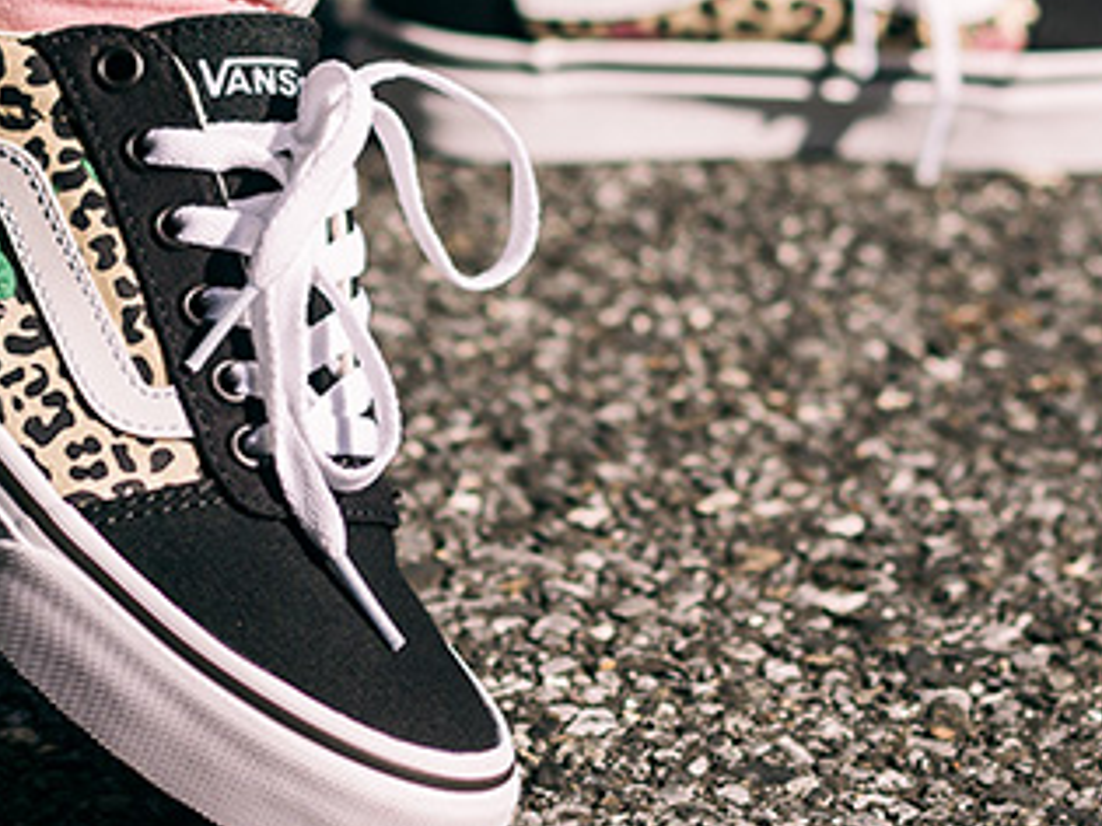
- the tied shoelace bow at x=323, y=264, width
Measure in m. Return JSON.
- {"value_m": 0.072}
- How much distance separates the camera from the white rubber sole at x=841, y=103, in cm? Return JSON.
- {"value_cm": 137.0}
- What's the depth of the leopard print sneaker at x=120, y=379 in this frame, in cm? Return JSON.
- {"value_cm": 105.9}
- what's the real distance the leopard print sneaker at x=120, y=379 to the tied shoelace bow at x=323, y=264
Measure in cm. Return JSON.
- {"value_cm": 5.0}
